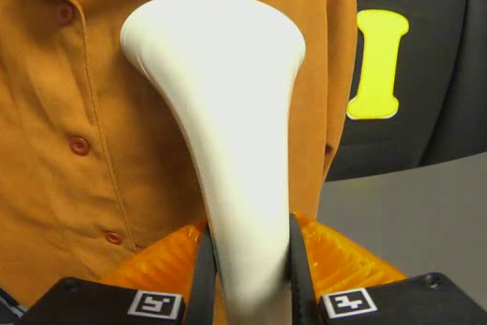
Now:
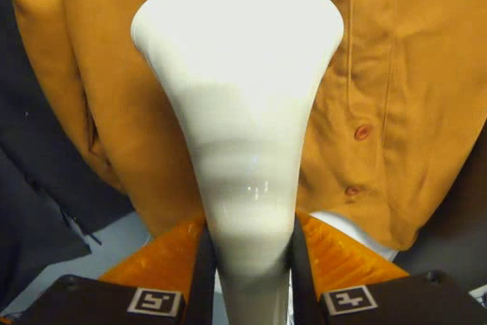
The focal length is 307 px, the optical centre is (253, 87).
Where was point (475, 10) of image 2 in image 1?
hidden
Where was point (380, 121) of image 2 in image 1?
hidden
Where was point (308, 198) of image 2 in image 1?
hidden
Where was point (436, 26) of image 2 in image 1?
hidden
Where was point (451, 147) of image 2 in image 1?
hidden
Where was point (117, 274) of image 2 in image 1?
on the gripper
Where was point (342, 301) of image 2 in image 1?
on the gripper
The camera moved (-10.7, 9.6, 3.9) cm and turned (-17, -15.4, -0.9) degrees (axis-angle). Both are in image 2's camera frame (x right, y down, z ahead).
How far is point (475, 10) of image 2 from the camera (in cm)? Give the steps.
Same point in image 1: hidden, so can't triangulate
Estimated depth: about 18.8 cm
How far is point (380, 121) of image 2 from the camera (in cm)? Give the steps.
Same point in image 1: hidden, so can't triangulate
Estimated depth: about 24.1 cm
